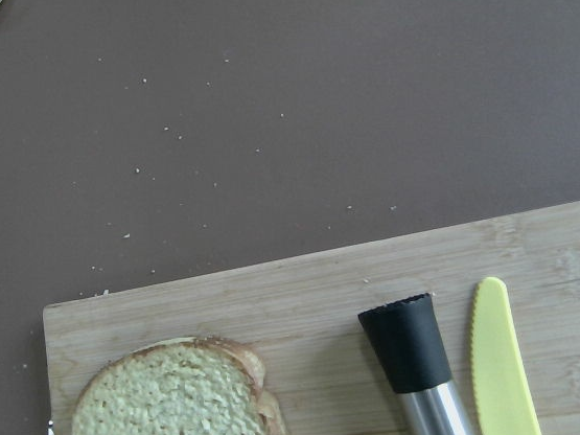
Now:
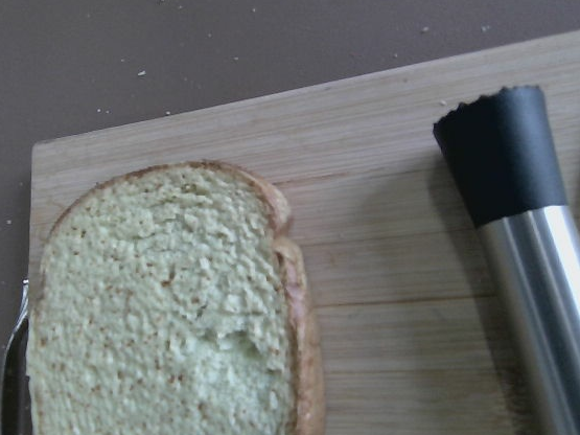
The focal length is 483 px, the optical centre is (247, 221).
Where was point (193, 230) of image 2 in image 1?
[193, 398]
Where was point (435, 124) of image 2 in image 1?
[359, 313]
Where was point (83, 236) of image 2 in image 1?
[104, 406]
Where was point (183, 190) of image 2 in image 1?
[180, 365]
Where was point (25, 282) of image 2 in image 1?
[50, 424]
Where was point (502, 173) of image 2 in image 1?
[405, 360]
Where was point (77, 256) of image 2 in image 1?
[102, 423]
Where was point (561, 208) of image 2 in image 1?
[448, 383]
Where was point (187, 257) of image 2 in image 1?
[192, 420]
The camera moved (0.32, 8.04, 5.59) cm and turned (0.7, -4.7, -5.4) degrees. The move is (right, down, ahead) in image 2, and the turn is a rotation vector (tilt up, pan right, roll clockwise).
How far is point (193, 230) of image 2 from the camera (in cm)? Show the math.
Match in image 1: (193, 398)
Lens distortion: small
Corrected for the turn = (193, 398) rotated by (-0.7, 4.7, 5.4) degrees = (216, 399)
Parallax in y = 399 - 230 = 169 px
Pixels from centre = 399 - 221 = 178 px
Depth = (focal length * move down - pixels from centre * move ahead) / parallax = (483 * 8.04 - 178 * 5.59) / 169 = (3883.32 - 995.02) / 169 = 2888.3 / 169 = 17.1 cm
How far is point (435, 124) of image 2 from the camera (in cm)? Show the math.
Match in image 1: (359, 313)
Lens distortion: small
Corrected for the turn = (359, 313) rotated by (-0.7, 4.7, 5.4) degrees = (392, 334)
Parallax in y = 334 - 124 = 210 px
Pixels from centre = 334 - 221 = 113 px
Depth = (focal length * move down - pixels from centre * move ahead) / parallax = (483 * 8.04 - 113 * 5.59) / 210 = (3883.32 - 631.67) / 210 = 3251.65 / 210 = 15.5 cm
